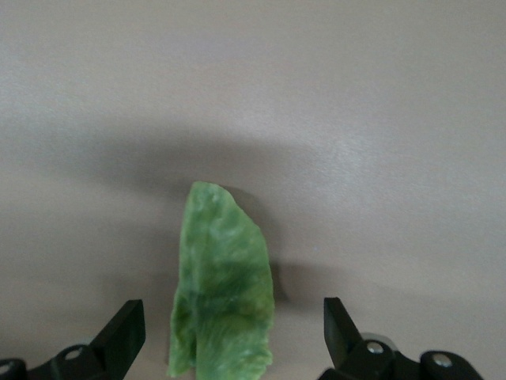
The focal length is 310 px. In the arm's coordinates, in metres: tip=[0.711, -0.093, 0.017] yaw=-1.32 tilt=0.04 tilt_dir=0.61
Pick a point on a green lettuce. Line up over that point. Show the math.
Green lettuce: at (222, 318)
Where the gripper would land: (234, 301)
Error right in the picture ≈ -0.008 m
Error up in the picture ≈ -0.009 m
Picture right, in the arm's axes = (cos(yaw), sin(yaw)) = (cos(-1.32), sin(-1.32)) = (0.248, -0.969)
Picture up, in the arm's axes = (-sin(yaw), cos(yaw)) = (0.969, 0.248)
Move = error right × picture right + error up × picture up = -0.008 × (0.248, -0.969) + (-0.009) × (0.969, 0.248) = (-0.011, 0.006) m
Target = tip + move = (0.711, -0.093) + (-0.011, 0.006) = (0.700, -0.087) m
Length of the move = √((-0.011)² + 0.006²) = 0.013 m
Already lined up (within 0.02 m)? 0.013 < 0.02, so yes
